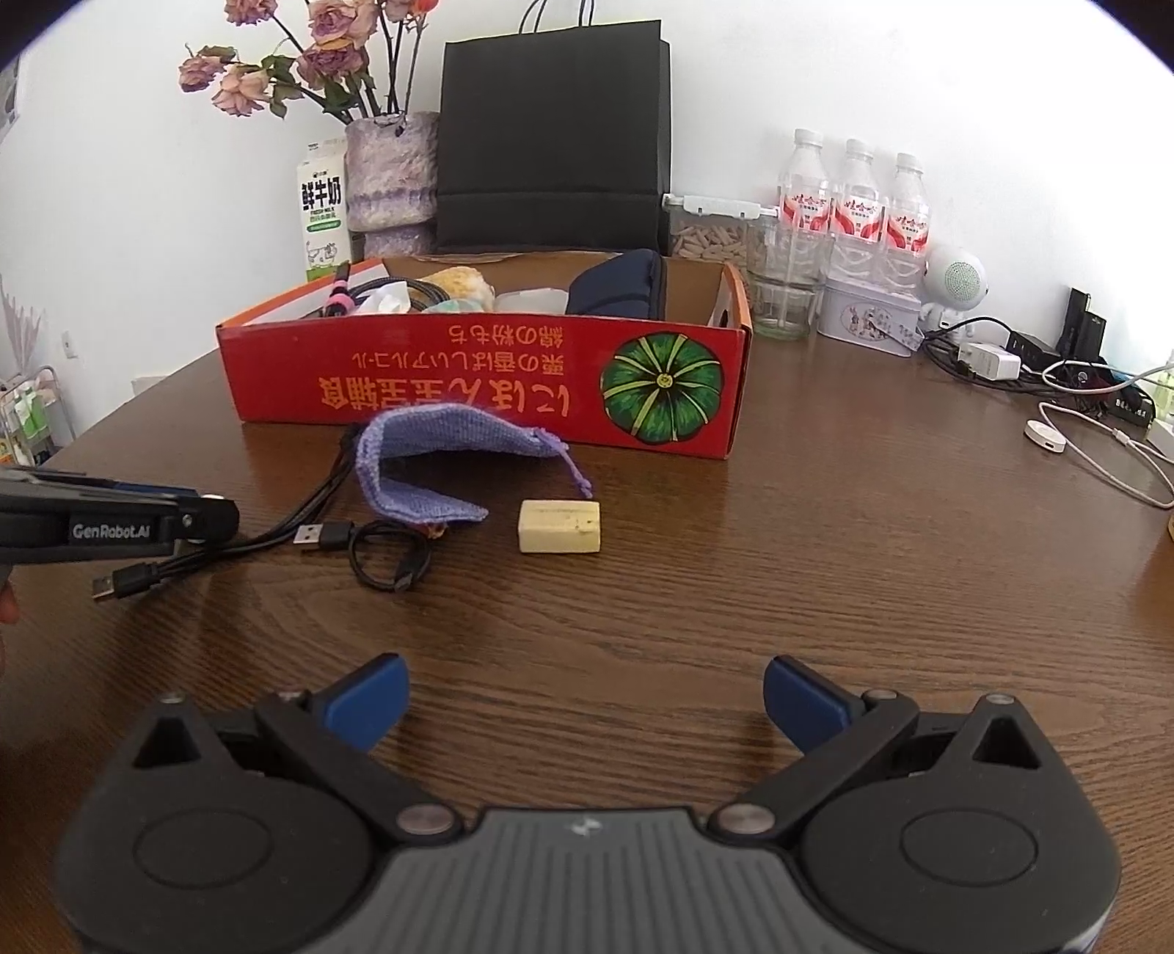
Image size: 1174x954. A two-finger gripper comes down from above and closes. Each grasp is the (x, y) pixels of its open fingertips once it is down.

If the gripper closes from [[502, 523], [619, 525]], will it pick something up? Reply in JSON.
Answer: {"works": false, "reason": "blocked"}

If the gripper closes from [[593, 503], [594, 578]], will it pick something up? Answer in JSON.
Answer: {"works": true}

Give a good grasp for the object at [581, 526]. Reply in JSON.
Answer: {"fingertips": [[575, 593], [583, 492]]}

